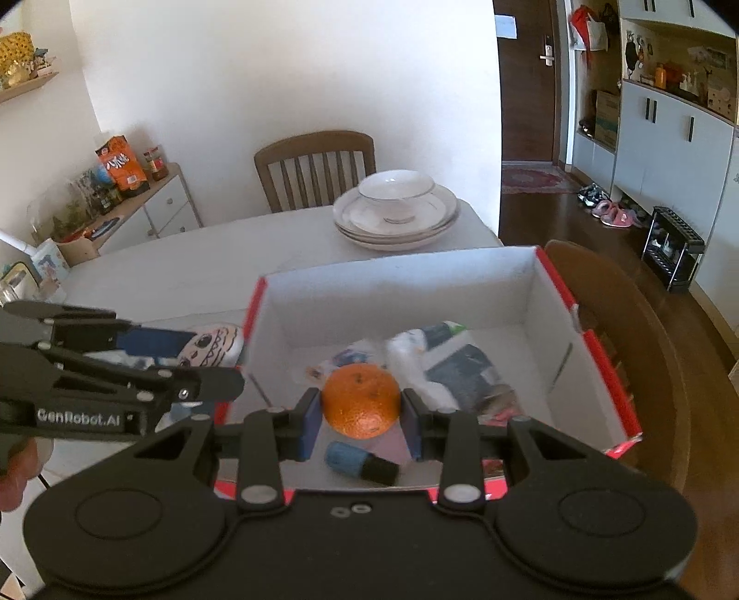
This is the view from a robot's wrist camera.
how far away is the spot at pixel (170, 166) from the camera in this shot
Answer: about 1172 millimeters
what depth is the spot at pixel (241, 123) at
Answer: about 1082 millimeters
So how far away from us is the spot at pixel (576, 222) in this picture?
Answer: about 1861 millimeters
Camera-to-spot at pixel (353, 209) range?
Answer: about 544 millimeters
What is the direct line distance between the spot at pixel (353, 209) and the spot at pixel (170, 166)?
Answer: about 1098 millimeters
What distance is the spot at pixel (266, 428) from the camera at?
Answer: about 86 millimeters
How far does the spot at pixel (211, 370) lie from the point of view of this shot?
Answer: about 154 millimeters
